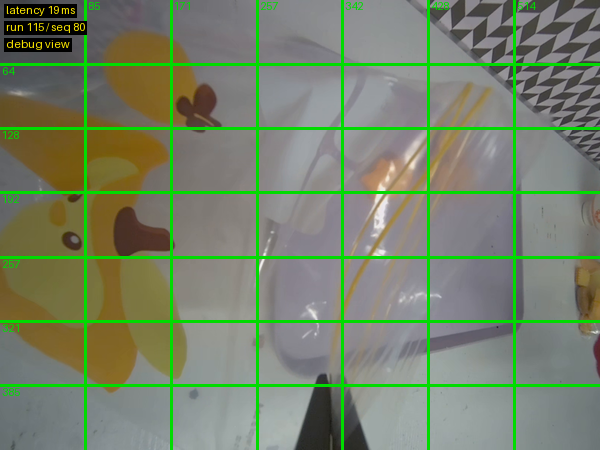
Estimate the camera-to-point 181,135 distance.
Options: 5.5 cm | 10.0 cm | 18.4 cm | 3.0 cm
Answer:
18.4 cm
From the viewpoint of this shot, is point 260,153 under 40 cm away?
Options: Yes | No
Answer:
Yes
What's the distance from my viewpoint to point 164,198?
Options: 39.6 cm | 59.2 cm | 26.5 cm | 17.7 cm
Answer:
17.7 cm
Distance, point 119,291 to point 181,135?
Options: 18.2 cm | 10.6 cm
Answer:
10.6 cm
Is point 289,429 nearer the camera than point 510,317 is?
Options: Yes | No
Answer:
Yes
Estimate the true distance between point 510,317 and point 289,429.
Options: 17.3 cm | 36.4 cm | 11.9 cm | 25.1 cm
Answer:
36.4 cm
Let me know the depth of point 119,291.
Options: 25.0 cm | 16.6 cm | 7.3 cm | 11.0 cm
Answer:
16.6 cm
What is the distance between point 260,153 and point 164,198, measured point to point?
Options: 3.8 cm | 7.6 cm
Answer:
7.6 cm
